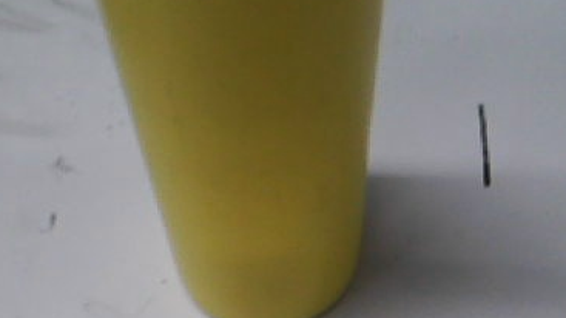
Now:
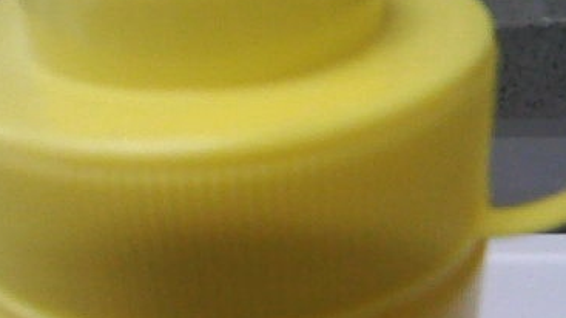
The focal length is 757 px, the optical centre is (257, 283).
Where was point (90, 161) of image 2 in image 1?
out of view
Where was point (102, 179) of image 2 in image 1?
out of view
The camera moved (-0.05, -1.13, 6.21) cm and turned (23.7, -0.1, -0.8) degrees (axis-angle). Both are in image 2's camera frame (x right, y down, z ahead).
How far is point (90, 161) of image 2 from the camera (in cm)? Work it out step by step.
In image 1: out of view, so can't triangulate
Estimated depth ≈ 6.5 cm
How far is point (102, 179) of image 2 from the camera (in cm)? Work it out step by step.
In image 1: out of view, so can't triangulate
Estimated depth ≈ 6.6 cm
